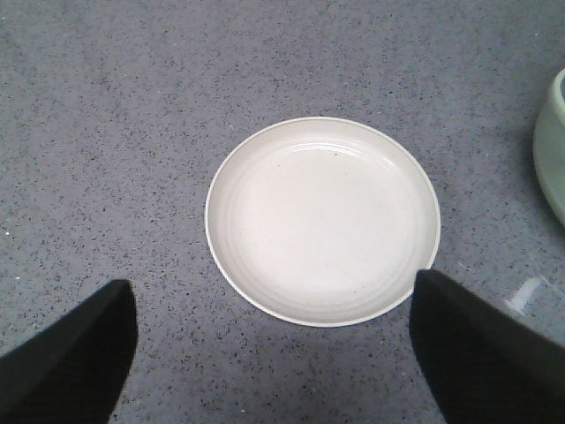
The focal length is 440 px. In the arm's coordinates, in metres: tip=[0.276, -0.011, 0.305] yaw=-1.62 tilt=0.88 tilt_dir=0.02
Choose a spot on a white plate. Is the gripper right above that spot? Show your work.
White plate: at (322, 211)
Spot straight below the gripper: (287, 387)
Offset right in the picture ≈ 0.035 m
Offset up in the picture ≈ 0.143 m
Picture right, in the arm's axes = (cos(yaw), sin(yaw)) = (cos(-1.62), sin(-1.62)) = (-0.049, -0.999)
Picture up, in the arm's axes = (-sin(yaw), cos(yaw)) = (0.999, -0.049)
Move = offset right × picture right + offset up × picture up = 0.035 × (-0.049, -0.999) + 0.143 × (0.999, -0.049) = (0.141, -0.042) m
Target = tip + move = (0.276, -0.011) + (0.141, -0.042) = (0.417, -0.053) m
Distance to move = √(0.141² + (-0.042)²) = 0.147 m
Lined up (within 0.02 m)? 0.147 ≥ 0.02, so no
